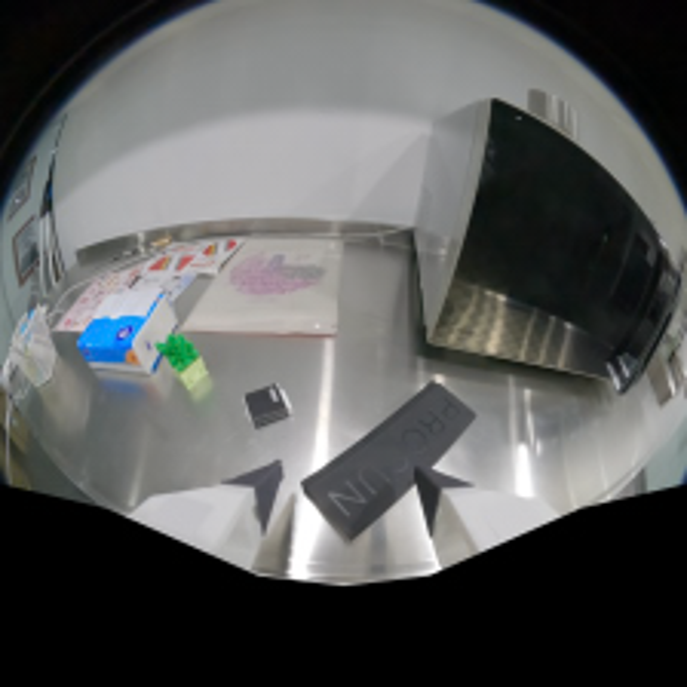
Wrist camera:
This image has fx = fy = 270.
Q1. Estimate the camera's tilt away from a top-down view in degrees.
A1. around 45 degrees

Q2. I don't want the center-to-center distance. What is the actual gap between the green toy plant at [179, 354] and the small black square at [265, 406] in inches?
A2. around 2.6 inches

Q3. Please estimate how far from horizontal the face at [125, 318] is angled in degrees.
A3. around 1 degree

